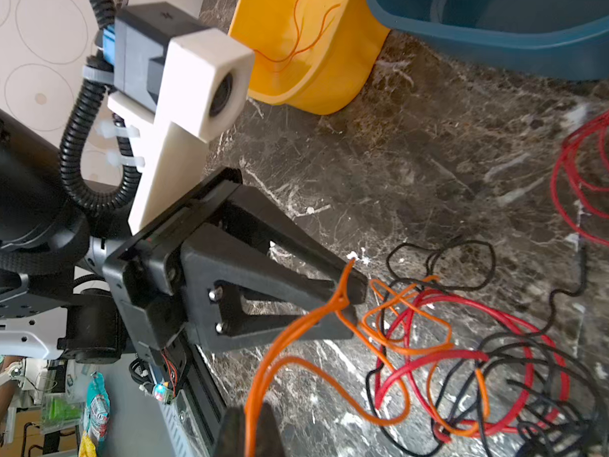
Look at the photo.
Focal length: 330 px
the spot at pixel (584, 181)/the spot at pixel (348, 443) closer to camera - The spot at pixel (584, 181)
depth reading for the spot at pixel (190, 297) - 15.4 cm
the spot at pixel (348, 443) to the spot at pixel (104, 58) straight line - 27.6 cm
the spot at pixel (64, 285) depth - 21.8 cm
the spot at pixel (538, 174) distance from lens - 20.5 cm
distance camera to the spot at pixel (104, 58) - 11.9 cm
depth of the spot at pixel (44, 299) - 20.1 cm
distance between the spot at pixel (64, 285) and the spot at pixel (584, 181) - 31.8 cm
